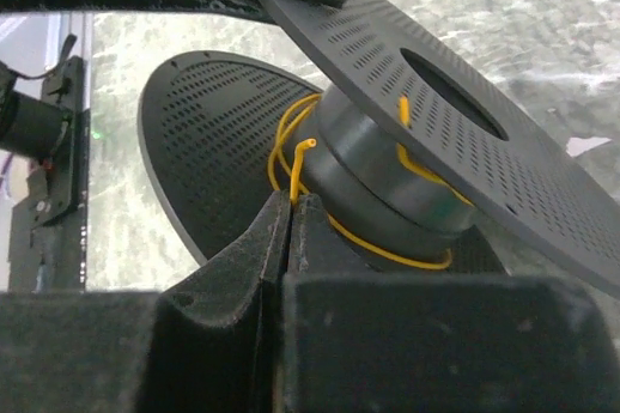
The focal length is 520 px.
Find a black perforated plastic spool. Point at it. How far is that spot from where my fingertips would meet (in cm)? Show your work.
Where the fingertips would meet: pixel (298, 205), depth ≈ 14.9 cm
Black perforated plastic spool: pixel (214, 101), depth ≈ 21.2 cm
Forward = object depth - fingertip depth = 21.2 - 14.9 = 6.3 cm
Right of the fingertips ≈ -3.6 cm
Down from the fingertips ≈ -3.5 cm
Straight-line distance = sqrt(forward^2 + right^2 + down^2) = sqrt(6.3^2 + (-3.6)^2 + (-3.5)^2) = 8.1 cm
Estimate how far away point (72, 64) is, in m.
0.60
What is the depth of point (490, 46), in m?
0.33
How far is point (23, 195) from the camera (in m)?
0.58
